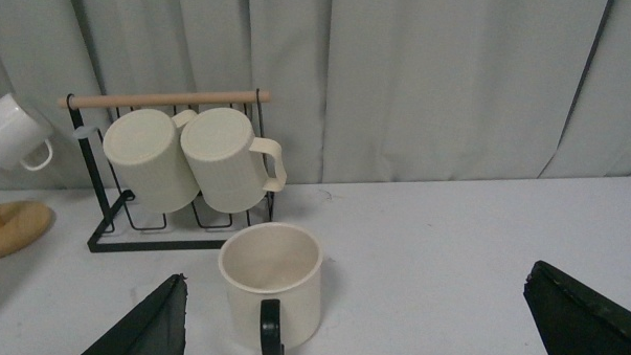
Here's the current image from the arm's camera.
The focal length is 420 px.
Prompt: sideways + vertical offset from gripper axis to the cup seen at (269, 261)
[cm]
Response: left by 4.7; down by 21.7

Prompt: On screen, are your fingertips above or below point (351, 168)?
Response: below

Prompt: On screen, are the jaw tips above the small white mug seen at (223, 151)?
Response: no

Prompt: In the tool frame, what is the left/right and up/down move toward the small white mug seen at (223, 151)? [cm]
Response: left by 9.0; down by 10.9

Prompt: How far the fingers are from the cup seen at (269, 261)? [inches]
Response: 13.4

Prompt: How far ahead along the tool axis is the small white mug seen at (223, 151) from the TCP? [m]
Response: 0.295

